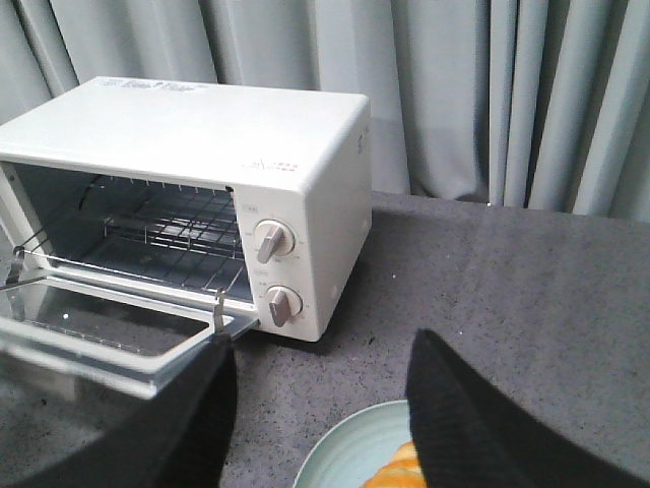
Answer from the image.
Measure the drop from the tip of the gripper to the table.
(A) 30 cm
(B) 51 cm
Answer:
A
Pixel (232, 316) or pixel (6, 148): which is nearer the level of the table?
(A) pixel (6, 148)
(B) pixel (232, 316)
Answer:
B
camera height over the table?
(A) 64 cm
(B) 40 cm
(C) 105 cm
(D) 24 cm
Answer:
B
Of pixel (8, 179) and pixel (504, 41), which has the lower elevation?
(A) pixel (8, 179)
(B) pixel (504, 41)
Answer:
A
